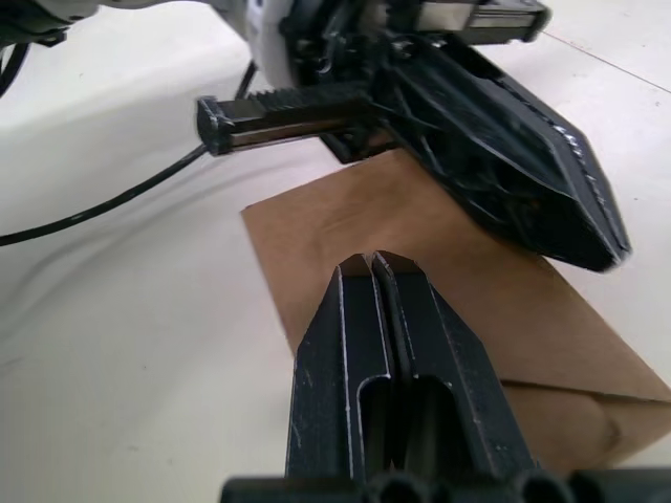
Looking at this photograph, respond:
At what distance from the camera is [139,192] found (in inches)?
9.10

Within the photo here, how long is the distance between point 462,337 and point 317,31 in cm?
9.2

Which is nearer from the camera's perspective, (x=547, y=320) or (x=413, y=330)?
(x=413, y=330)

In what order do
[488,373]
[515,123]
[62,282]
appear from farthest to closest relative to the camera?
[62,282] → [515,123] → [488,373]

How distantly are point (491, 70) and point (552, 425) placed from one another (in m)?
0.082

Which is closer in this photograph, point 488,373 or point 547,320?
point 488,373

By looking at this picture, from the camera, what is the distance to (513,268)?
0.103 metres

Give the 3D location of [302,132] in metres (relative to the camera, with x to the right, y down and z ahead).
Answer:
(-0.009, -0.032, 0.111)

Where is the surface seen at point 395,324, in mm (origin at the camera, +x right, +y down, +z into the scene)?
(10, 12, 71)

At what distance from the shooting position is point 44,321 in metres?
0.190

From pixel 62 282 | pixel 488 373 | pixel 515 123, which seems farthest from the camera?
pixel 62 282

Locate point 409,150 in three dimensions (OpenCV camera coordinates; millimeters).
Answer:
(21, -28, 113)

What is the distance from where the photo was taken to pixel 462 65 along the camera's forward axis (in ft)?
0.343

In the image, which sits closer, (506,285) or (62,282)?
(506,285)

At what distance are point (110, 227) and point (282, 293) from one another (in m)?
0.154

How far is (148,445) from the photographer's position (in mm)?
147

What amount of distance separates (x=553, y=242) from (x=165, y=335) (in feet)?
0.495

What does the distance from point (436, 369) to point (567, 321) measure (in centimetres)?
4.9

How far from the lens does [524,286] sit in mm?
100

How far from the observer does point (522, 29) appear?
0.447 ft

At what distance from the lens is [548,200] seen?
0.088 m

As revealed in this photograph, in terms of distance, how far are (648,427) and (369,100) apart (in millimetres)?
99

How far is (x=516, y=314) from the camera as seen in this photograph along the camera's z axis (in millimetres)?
96
